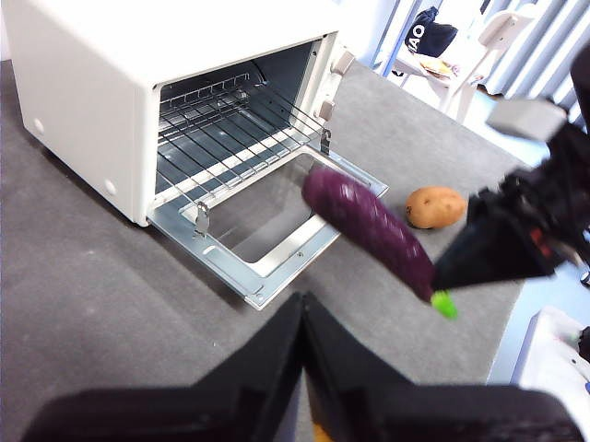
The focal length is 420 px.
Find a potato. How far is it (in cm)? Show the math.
Position in the image: (433, 206)
Edge pixels: (436, 186), (436, 227)
Apparent size = 227 - 186 = 41 px
Real size ≈ 6.0 cm
Depth = focal length × real size / apparent size = 420 × 6.0 / 41 = 61.5 cm
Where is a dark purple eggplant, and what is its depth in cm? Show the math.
Position in the image: (338, 198)
Edge pixels: (310, 174), (432, 275)
Apparent size = √((432 - 310)² + (275 - 174)²) = 158 px
Real size ≈ 12.6 cm
Depth = focal length × real size / apparent size = 420 × 12.6 / 158 = 33.5 cm
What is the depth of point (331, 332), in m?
0.100
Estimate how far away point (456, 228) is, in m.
0.651
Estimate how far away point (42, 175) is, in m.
0.495
